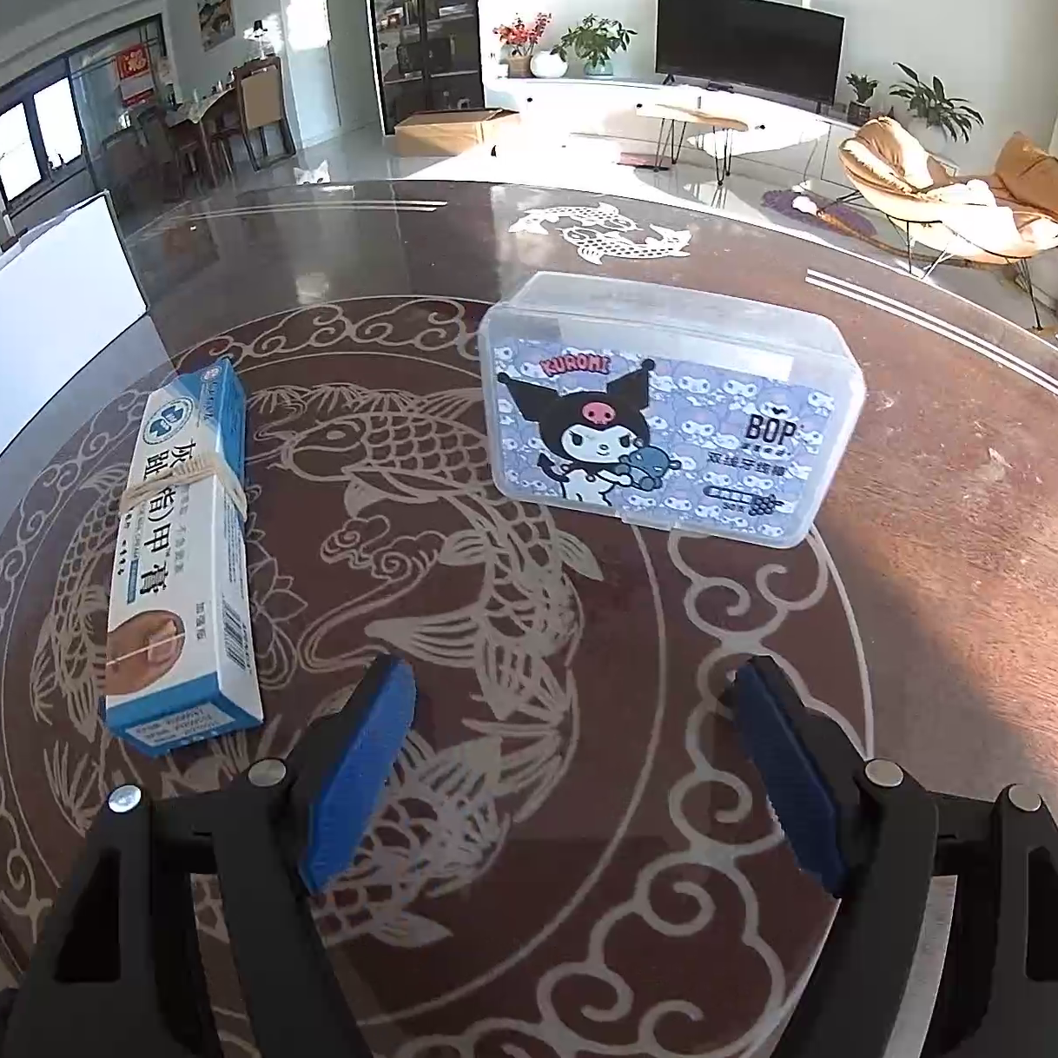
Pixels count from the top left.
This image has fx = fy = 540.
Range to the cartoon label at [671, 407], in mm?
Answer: 122 mm.
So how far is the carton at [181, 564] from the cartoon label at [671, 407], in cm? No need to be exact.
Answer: 13 cm.
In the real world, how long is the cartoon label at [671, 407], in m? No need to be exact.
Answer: 0.08 m.
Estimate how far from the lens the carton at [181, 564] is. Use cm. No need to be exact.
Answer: 12 cm.
